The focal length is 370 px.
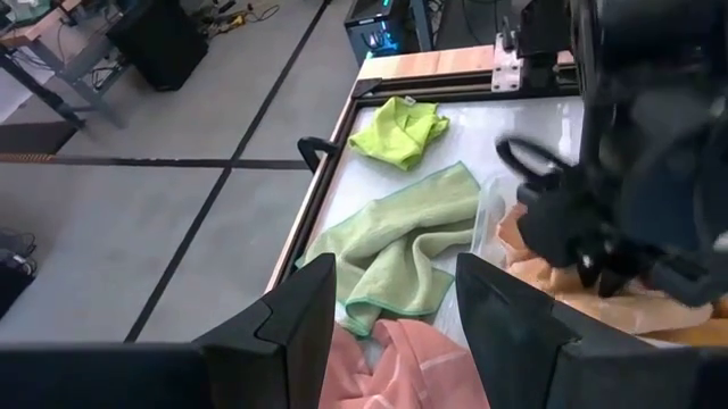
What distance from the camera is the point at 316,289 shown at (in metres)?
0.08

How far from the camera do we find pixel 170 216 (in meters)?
2.27

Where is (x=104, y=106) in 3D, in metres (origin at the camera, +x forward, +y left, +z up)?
(3.178, 2.291, 0.892)

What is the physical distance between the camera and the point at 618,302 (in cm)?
32.1

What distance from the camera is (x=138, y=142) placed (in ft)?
9.64

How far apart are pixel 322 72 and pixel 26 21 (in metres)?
2.39

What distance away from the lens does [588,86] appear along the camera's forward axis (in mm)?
235

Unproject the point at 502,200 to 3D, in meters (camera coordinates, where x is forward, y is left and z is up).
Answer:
(0.422, -0.156, 0.009)

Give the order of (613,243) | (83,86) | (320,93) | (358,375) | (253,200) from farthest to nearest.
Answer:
(83,86) > (320,93) > (253,200) > (358,375) > (613,243)

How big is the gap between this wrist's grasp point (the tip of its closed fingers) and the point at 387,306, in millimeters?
381

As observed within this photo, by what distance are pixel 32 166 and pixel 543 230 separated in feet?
14.14

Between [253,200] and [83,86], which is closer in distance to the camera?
[253,200]

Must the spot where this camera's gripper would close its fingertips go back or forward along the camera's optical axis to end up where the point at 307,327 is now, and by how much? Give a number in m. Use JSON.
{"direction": "back", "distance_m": 0.039}

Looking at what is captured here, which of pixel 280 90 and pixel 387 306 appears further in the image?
pixel 280 90

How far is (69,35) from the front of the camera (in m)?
3.12

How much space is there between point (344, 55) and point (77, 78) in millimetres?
2229

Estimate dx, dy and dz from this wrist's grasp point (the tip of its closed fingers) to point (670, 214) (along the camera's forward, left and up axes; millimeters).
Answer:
(91, -157, 16)

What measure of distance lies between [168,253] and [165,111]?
159.0cm

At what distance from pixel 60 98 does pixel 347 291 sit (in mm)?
4057

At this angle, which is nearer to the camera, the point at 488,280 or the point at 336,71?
the point at 488,280

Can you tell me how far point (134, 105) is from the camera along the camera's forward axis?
3346 millimetres

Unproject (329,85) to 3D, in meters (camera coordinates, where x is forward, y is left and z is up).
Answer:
(2.576, 0.262, 0.859)

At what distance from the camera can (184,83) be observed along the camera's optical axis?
3.31 metres

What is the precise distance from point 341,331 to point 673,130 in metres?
0.41

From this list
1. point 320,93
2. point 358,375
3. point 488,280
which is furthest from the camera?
point 320,93

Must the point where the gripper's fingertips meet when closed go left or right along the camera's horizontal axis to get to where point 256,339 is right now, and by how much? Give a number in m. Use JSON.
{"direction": "left", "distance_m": 0.028}

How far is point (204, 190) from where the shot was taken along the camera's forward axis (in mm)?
2325
